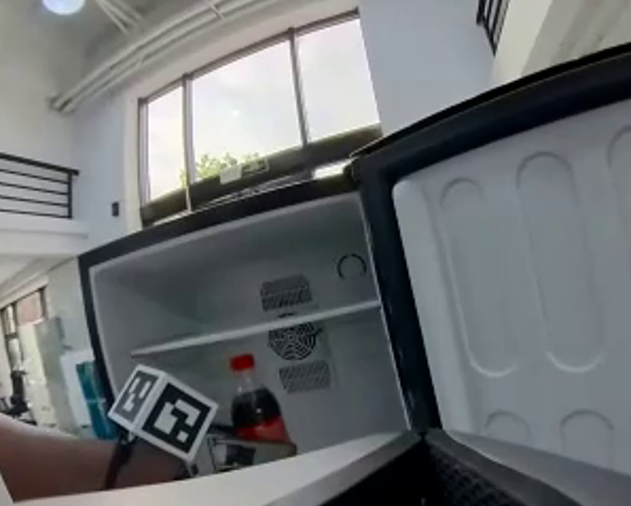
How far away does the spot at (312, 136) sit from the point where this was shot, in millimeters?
About 3701 mm

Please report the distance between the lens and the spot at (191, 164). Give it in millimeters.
About 4370 mm

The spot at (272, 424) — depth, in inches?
About 14.7 in

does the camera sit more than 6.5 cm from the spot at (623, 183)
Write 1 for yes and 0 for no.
1

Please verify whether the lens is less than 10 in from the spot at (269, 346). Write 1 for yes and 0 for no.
0

